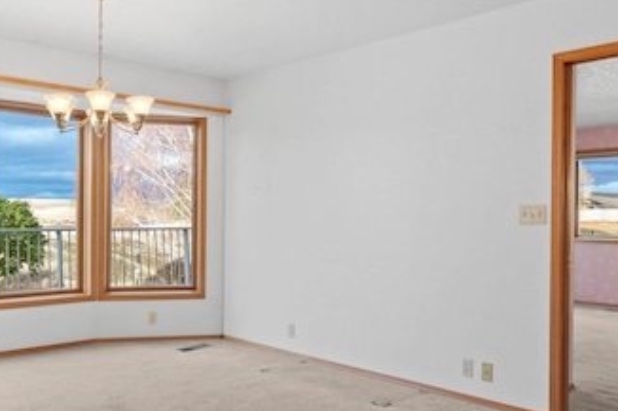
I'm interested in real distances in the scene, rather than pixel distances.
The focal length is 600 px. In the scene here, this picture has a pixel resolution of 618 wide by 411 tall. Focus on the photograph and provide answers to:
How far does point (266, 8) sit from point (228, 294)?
2935 mm

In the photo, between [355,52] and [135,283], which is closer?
[355,52]

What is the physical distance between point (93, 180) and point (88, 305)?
116cm

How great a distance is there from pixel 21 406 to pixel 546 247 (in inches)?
133

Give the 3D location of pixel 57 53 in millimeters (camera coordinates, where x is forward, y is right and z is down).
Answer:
(4868, -2084, -1250)

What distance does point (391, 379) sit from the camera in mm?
4486

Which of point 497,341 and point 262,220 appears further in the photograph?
point 262,220

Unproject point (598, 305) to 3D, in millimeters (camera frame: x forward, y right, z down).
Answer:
(8761, 4030, 1424)

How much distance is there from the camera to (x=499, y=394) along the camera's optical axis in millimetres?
3918

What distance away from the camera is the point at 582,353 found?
5622mm

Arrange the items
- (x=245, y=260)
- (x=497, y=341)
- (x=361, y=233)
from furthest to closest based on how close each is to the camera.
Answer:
(x=245, y=260) > (x=361, y=233) > (x=497, y=341)

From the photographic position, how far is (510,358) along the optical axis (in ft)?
12.7

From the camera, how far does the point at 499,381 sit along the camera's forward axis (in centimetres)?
393

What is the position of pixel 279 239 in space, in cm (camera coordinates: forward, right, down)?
(542, -28, 31)

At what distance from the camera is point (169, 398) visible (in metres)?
3.86

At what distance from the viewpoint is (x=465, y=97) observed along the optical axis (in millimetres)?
4182

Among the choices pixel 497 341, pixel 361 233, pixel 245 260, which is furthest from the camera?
pixel 245 260

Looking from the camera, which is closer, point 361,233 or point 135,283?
point 361,233

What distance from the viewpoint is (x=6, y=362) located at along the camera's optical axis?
4.66m

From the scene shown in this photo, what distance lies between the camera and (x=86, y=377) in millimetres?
4279

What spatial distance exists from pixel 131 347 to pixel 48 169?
181 centimetres

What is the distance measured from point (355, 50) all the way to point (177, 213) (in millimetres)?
2413

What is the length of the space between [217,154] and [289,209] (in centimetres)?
109
